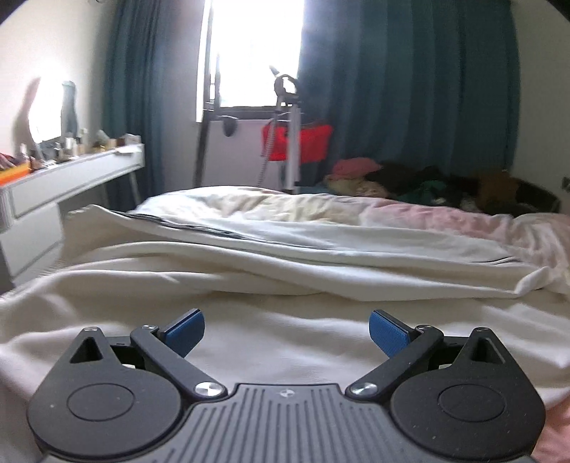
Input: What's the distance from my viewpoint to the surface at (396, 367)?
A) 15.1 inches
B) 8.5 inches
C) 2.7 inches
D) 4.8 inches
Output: C) 2.7 inches
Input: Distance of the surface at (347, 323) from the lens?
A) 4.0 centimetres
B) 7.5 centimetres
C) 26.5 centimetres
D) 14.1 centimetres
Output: C) 26.5 centimetres
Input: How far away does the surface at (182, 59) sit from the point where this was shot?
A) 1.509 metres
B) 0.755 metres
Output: A) 1.509 metres
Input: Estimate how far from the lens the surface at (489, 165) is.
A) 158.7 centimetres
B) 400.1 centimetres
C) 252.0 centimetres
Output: A) 158.7 centimetres
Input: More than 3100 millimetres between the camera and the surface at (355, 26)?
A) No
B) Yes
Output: A) No
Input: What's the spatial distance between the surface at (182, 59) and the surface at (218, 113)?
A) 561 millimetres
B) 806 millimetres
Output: A) 561 millimetres
